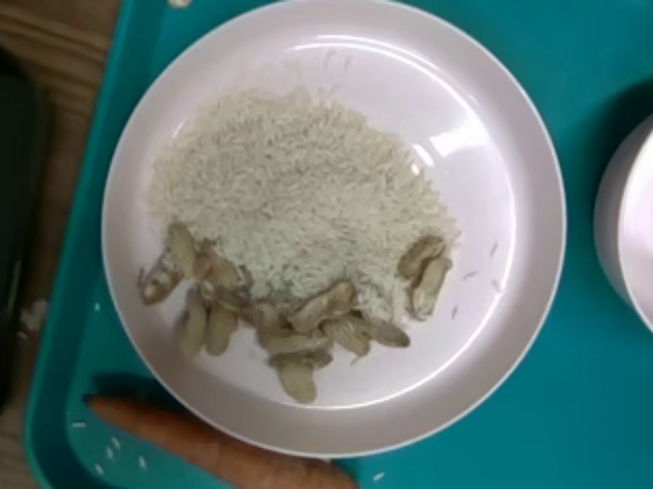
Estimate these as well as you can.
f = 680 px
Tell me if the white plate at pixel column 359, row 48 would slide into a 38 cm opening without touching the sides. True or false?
True
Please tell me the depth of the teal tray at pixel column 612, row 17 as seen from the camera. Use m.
0.275 m
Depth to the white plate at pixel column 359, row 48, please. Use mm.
270 mm
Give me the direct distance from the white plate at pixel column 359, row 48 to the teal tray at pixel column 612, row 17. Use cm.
10.6 cm
